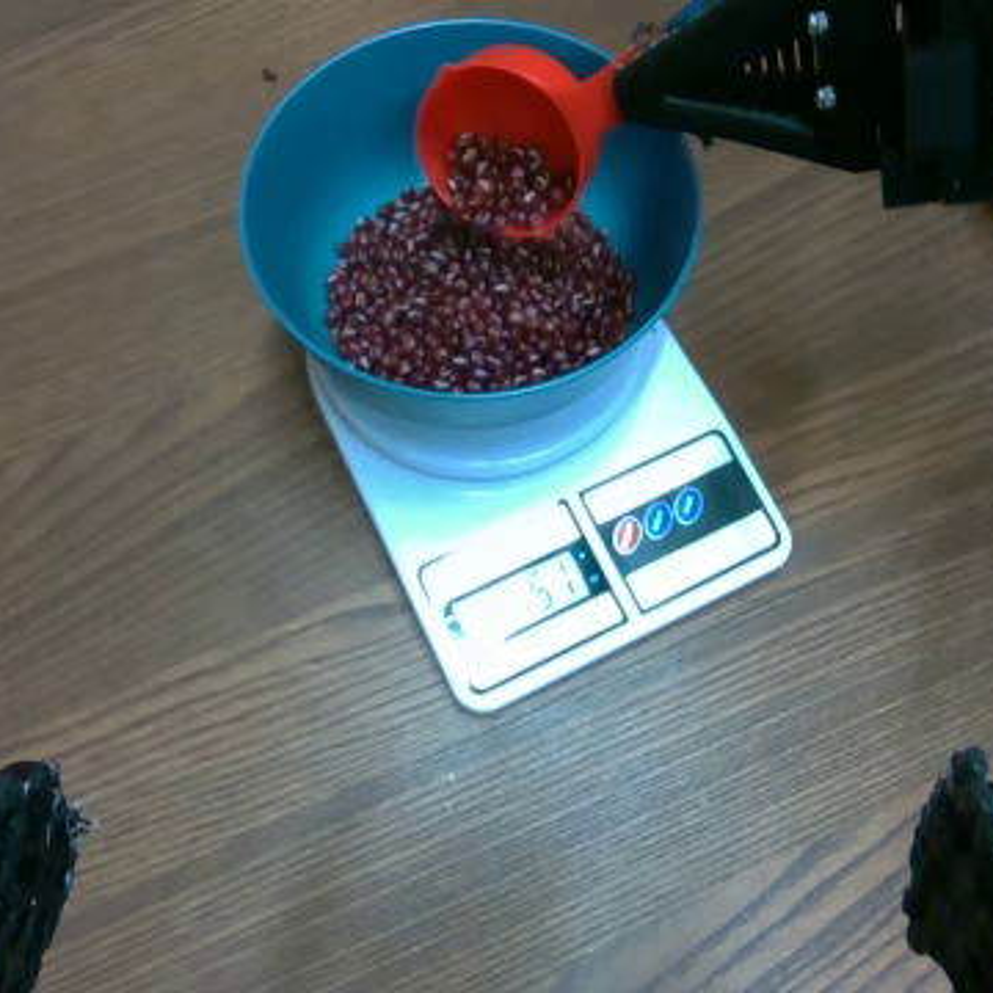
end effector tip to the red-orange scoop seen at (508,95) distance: 26.5 cm
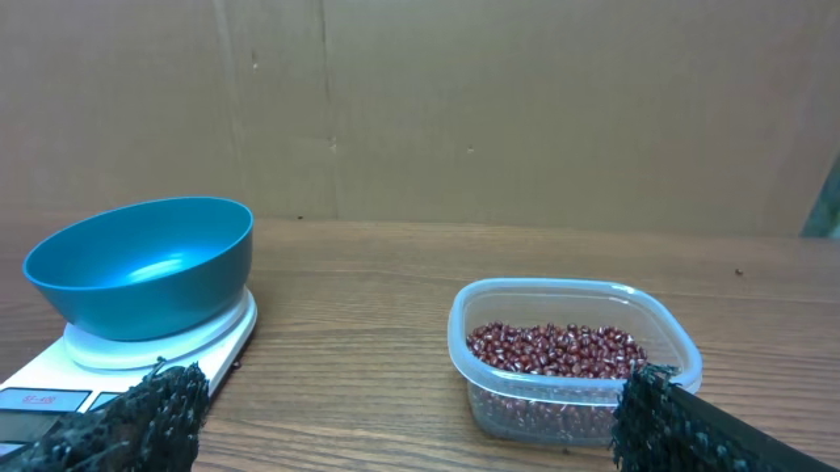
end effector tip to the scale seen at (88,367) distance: 34.3 cm
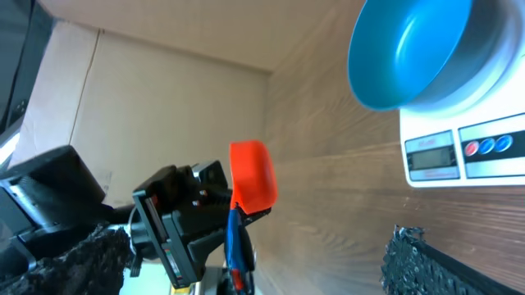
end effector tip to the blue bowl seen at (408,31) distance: 36.1 cm
